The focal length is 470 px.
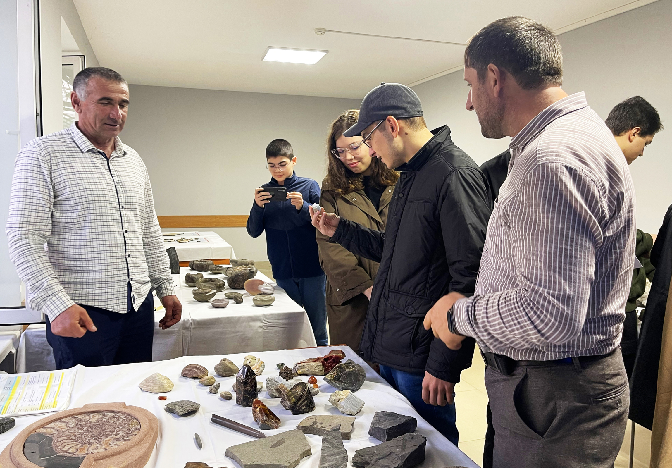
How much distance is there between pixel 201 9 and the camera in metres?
4.20

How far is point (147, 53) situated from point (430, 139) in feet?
17.5

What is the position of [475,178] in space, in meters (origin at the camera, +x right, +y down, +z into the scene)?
(0.43, -0.17, 1.42)

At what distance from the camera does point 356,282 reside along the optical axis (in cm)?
213

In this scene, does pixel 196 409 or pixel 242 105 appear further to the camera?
pixel 242 105

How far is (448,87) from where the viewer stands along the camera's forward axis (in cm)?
673

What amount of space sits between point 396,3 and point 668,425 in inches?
142

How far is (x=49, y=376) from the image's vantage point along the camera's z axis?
1.47 metres

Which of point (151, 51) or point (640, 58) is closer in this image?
point (640, 58)

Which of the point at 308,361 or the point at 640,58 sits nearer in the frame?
the point at 308,361

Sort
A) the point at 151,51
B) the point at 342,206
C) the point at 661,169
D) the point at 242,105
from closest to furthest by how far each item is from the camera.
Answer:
the point at 342,206 → the point at 661,169 → the point at 151,51 → the point at 242,105

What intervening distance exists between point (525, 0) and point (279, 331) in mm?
3416

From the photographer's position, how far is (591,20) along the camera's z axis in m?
4.32

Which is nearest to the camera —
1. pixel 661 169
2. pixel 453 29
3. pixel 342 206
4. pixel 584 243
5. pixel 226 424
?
pixel 584 243

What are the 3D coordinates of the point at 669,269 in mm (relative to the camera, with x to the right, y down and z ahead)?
(1281, 135, 1792)

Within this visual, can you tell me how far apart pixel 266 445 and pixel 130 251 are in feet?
3.51

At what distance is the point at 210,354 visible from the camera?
2.32 metres

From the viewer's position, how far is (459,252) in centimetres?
134

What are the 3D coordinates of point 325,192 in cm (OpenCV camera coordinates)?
(-6, -21, 235)

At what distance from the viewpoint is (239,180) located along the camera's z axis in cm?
828

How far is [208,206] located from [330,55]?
11.9 feet

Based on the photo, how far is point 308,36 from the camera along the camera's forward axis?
501 centimetres

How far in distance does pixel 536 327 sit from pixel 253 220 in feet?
7.48
